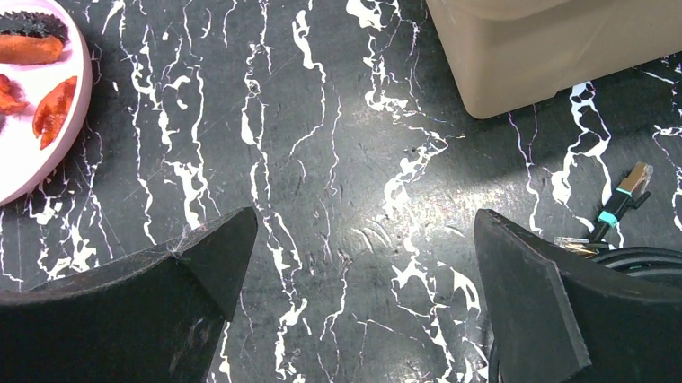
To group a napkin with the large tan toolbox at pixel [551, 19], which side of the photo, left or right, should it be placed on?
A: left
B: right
B
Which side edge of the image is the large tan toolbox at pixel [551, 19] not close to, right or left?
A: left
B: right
A
